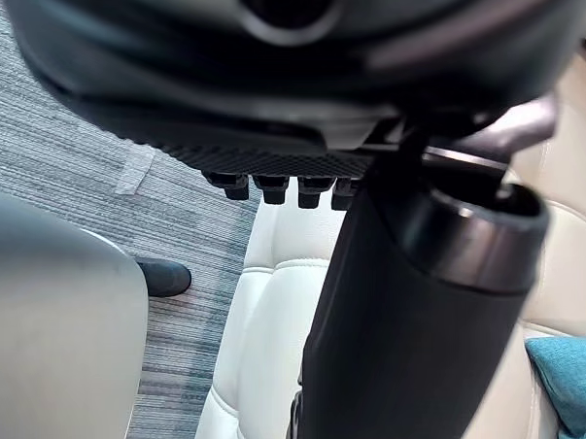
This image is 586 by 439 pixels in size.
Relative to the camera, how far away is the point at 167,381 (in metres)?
0.505

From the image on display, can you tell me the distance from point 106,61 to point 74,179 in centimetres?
58.5

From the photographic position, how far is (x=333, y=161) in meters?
0.064

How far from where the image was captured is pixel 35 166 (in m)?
0.495

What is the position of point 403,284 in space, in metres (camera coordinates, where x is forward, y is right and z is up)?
(0.047, 0.019, -0.011)

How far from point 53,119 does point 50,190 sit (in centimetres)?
12.7

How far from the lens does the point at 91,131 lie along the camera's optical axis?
540 mm

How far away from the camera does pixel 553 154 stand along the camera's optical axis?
0.399 m

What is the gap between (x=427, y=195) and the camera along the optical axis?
0.152 feet

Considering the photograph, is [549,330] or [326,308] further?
[549,330]

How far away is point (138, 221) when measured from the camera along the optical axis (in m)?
0.537

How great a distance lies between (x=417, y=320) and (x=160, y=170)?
60.2 centimetres

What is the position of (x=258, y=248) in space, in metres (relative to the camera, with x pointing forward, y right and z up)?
(0.498, -0.061, -0.050)

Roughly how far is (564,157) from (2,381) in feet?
2.010

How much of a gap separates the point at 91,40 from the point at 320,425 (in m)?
0.080

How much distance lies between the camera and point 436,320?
45 millimetres

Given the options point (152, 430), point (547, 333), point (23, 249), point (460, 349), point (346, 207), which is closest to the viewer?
point (460, 349)

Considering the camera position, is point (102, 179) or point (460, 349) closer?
point (460, 349)

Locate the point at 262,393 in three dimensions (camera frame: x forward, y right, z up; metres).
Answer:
(0.306, -0.033, -0.191)

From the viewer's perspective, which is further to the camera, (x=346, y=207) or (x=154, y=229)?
(x=154, y=229)

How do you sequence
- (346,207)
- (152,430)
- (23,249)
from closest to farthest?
(346,207)
(23,249)
(152,430)

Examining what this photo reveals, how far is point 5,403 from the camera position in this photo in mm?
117

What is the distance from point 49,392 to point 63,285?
0.053 metres
